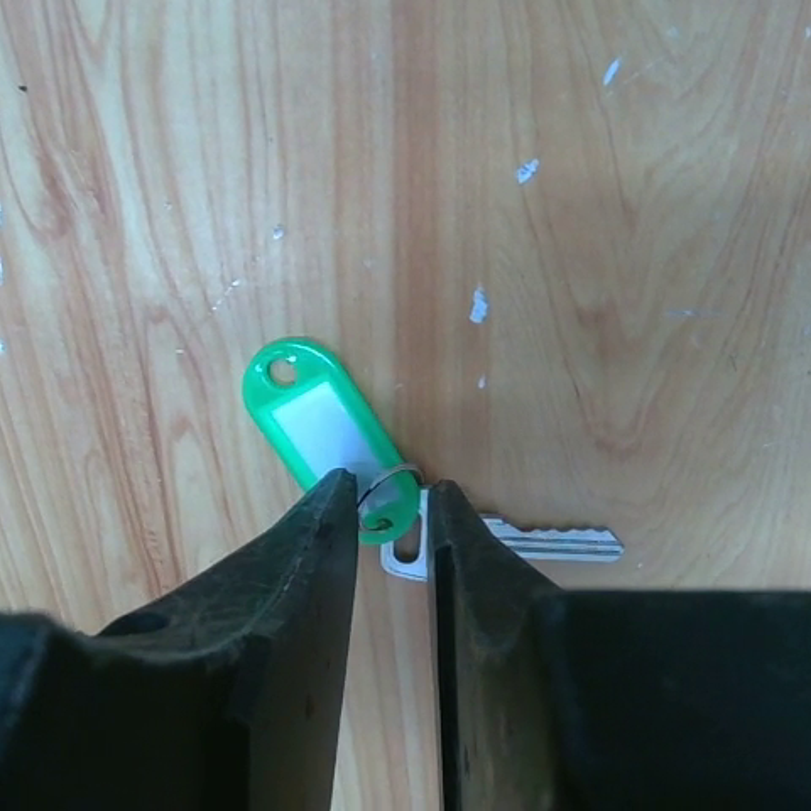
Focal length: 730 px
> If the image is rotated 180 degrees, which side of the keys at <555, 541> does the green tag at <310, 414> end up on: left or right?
right
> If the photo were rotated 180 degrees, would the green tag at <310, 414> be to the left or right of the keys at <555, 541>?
right
